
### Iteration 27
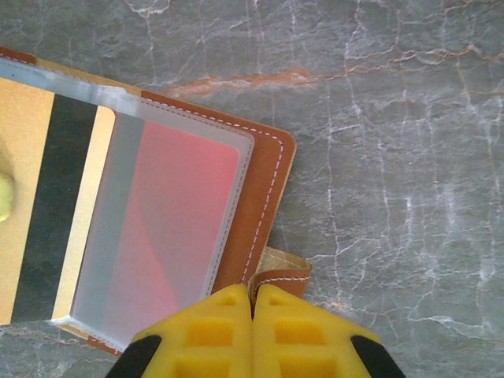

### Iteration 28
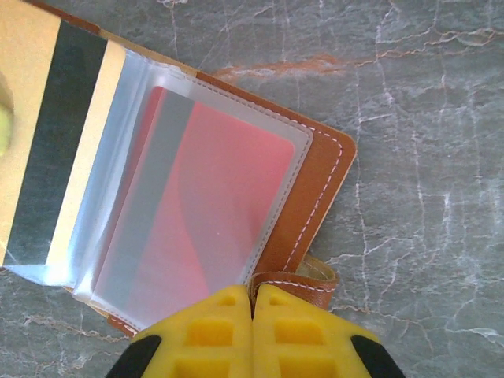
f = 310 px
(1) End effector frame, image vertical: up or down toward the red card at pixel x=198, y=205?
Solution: up
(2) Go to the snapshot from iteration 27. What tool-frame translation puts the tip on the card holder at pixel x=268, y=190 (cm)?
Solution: right: 0.4 centimeters, then up: 2.7 centimeters, then forward: 2.3 centimeters
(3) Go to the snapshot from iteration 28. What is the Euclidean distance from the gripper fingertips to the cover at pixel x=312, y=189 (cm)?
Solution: 3.8 centimeters
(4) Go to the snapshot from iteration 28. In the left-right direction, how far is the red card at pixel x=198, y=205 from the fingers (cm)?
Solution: left: 2.0 centimeters
